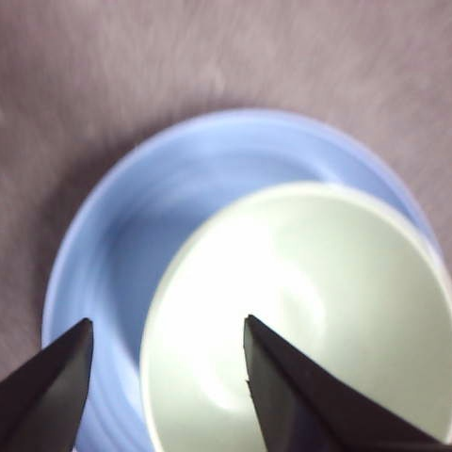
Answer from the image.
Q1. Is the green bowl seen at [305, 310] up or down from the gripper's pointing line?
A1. down

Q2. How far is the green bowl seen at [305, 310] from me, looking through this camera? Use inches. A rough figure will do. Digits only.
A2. 9

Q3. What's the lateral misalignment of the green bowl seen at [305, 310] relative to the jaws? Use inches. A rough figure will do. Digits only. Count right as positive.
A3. 3

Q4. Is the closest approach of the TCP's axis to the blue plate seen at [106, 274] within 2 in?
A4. Yes

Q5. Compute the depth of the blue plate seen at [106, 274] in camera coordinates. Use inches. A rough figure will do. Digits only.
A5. 8

